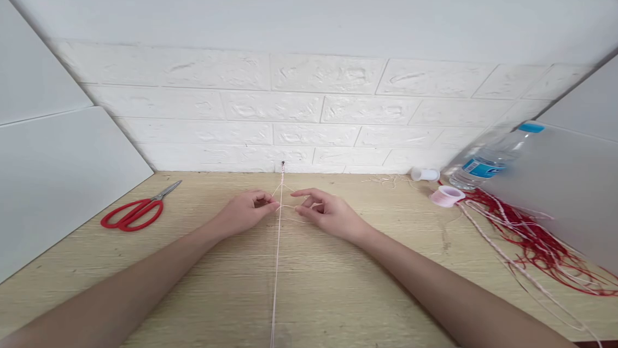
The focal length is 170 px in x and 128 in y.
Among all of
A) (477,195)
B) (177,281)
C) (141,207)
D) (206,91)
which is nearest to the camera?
(177,281)

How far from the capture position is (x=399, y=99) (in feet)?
1.15

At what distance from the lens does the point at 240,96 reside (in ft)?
1.01

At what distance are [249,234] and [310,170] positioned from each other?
0.27 meters

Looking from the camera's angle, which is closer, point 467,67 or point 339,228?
point 339,228

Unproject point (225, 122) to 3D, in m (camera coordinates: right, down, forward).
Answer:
(-0.181, -0.145, 0.351)

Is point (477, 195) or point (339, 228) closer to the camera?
point (339, 228)

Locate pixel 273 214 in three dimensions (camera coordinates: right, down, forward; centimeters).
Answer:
(-7.4, 11.2, 36.0)

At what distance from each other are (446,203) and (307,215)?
1.140 feet

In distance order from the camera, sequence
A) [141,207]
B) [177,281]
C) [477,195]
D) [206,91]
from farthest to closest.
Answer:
[477,195], [141,207], [206,91], [177,281]

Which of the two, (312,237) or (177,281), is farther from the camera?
(312,237)

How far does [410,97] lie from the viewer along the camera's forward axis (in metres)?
0.35

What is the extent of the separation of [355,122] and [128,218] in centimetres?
53.3

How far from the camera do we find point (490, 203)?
467 millimetres

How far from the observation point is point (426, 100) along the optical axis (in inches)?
14.20

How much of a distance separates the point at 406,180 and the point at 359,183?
14.5 cm

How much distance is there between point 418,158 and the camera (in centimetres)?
49.6

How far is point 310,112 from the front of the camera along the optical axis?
0.35 meters

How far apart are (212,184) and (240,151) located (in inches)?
5.35

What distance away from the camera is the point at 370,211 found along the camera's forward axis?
0.40 meters

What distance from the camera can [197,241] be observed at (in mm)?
246

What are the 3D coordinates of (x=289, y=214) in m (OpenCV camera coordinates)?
(-0.042, 0.114, 0.366)

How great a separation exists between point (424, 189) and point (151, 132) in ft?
2.28
